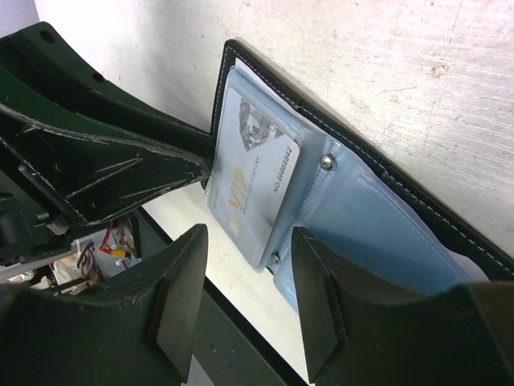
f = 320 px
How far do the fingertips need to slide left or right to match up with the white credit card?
right by 0.3 centimetres

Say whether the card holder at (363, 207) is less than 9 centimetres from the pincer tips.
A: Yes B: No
A

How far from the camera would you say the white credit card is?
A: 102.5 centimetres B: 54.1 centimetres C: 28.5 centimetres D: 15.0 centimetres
D

